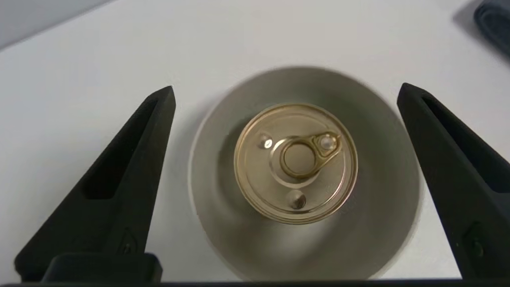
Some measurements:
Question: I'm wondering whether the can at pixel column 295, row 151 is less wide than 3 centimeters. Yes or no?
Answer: No

